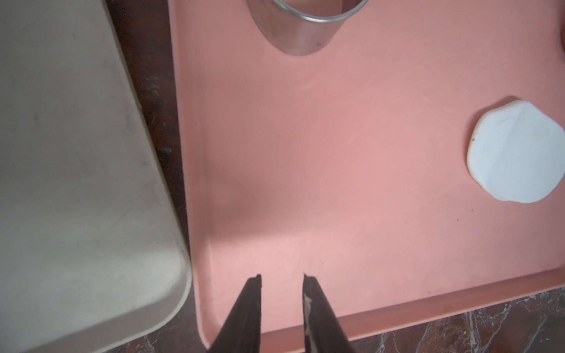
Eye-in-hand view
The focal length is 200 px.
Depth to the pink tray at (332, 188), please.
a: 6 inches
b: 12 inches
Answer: a
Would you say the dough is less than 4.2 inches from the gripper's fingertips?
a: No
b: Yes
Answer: a
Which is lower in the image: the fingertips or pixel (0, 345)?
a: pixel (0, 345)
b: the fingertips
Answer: a
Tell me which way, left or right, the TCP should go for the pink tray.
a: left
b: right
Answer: b
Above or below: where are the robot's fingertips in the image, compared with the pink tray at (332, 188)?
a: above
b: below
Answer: b
